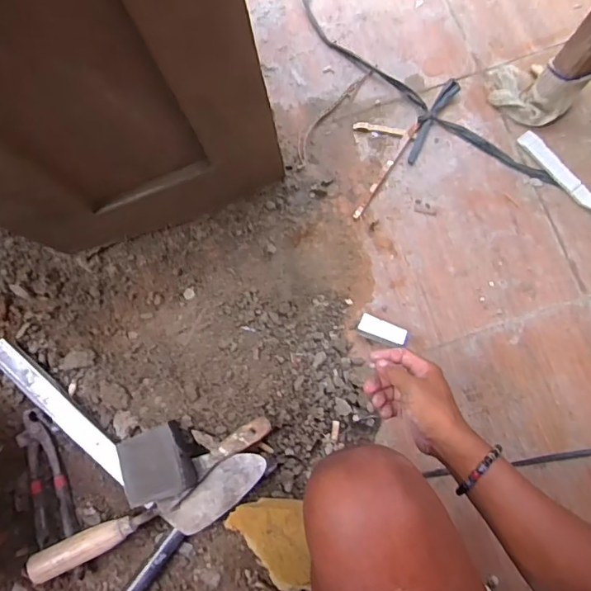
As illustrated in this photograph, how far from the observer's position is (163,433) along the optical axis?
61.1 centimetres

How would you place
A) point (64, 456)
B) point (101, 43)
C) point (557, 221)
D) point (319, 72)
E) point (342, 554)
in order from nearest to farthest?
point (342, 554)
point (101, 43)
point (64, 456)
point (557, 221)
point (319, 72)

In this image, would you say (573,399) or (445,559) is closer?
(445,559)

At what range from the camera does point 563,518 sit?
1.503ft

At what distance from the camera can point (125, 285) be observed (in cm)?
75.7

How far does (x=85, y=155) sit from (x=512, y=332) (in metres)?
0.611

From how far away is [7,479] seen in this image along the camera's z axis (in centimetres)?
66.1

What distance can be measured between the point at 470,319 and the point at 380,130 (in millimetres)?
324

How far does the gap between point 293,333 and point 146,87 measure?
0.383 m

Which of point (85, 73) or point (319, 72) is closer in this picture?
point (85, 73)

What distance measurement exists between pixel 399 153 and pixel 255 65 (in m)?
0.342

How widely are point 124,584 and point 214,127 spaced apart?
587 millimetres

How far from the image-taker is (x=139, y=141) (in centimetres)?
57.9

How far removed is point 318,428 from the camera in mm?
685

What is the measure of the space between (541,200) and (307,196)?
35.5 cm

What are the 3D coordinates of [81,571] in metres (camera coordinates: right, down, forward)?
(-0.270, 0.348, 0.630)

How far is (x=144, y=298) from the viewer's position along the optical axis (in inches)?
29.60

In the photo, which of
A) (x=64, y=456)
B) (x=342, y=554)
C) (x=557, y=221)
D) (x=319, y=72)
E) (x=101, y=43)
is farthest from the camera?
(x=319, y=72)

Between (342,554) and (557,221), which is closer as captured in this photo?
(342,554)

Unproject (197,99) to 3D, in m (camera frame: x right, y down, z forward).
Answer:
(-0.103, -0.206, 0.525)

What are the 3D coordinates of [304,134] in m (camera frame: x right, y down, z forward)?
(0.015, -0.260, 0.805)

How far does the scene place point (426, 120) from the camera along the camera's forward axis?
31.01 inches

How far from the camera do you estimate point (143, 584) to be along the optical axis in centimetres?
63.1
